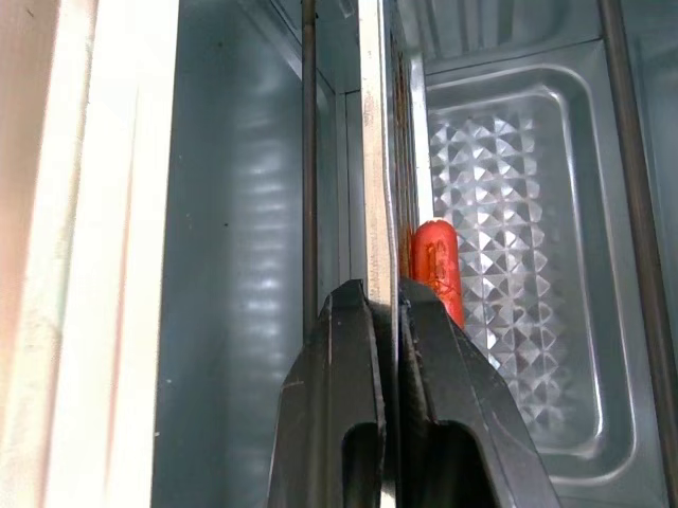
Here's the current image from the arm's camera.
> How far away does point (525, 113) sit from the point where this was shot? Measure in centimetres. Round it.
27
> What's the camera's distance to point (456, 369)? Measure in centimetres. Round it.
6
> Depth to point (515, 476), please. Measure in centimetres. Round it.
5
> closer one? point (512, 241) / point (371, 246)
point (371, 246)
